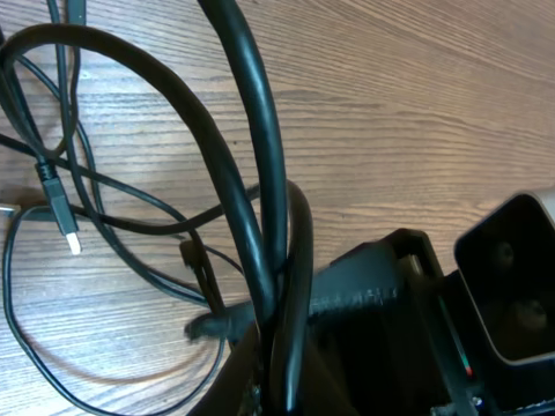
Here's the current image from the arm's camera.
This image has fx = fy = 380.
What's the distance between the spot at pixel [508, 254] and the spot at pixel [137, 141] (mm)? ~279 millimetres
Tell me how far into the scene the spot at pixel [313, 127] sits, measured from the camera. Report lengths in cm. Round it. It's roughly 40 centimetres from the lens.
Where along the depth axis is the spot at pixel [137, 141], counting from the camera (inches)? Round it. Close to 12 inches.
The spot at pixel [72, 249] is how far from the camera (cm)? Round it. About 29 centimetres from the camera.
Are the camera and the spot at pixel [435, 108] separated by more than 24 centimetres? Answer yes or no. Yes.
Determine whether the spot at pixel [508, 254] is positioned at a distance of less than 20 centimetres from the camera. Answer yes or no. Yes.
